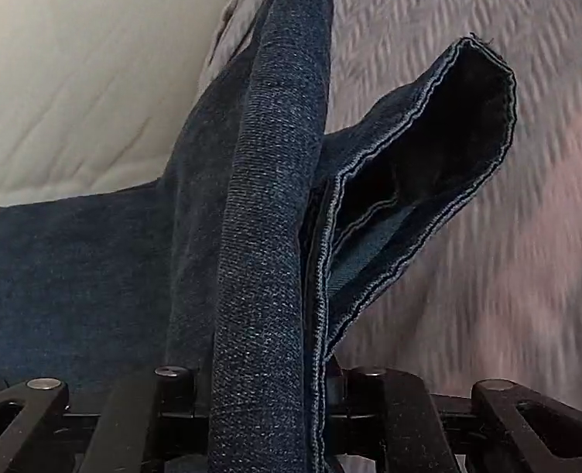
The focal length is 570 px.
lens-to-point at (x=94, y=43) distance: 0.420 metres
the point at (x=256, y=409) range from camera: 0.089 metres
range the point at (x=94, y=43) to the point at (x=203, y=46): 0.087 metres
far object the point at (x=25, y=465) vs the point at (x=203, y=46): the point at (x=203, y=46)
true distance the point at (x=540, y=271) to the point at (x=83, y=40): 0.374 metres
